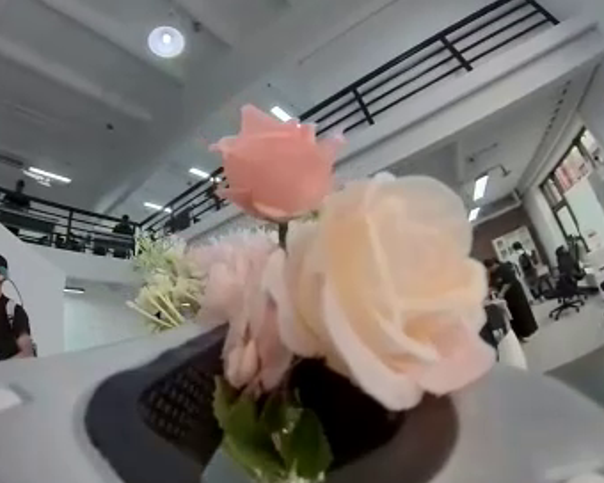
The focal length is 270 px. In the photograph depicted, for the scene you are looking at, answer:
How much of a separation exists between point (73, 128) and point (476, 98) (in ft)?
26.193

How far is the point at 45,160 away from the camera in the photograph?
5.248 meters

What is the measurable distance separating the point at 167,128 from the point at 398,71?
196.65 inches

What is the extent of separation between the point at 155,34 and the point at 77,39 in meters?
2.513

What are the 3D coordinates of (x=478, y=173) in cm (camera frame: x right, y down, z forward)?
(285.3, -98.3, 387.7)

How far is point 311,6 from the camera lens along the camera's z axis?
359.3cm

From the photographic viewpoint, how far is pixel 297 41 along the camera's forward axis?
376.0 cm

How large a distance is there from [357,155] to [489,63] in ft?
5.663

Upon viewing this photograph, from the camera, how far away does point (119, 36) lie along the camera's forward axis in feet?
11.482

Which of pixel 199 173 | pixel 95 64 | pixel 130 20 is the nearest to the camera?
pixel 130 20

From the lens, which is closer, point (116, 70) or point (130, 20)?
point (130, 20)

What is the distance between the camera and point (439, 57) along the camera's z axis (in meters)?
2.646

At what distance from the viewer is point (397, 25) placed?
304.0 cm

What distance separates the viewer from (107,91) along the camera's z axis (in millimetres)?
4457

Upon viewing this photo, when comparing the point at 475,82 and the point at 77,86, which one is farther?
the point at 77,86

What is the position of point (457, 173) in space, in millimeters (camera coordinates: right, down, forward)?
(2368, -948, 3741)

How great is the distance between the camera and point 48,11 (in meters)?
2.448

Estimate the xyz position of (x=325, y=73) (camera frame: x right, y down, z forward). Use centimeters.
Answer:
(42.9, -258.0, 367.2)

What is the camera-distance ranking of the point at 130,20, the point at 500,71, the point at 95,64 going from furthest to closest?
the point at 95,64, the point at 130,20, the point at 500,71

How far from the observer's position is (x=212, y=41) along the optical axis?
4.218 meters

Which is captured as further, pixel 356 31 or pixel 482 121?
pixel 356 31

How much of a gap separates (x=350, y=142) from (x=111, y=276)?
4681mm

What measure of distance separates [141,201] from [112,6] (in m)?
5.745
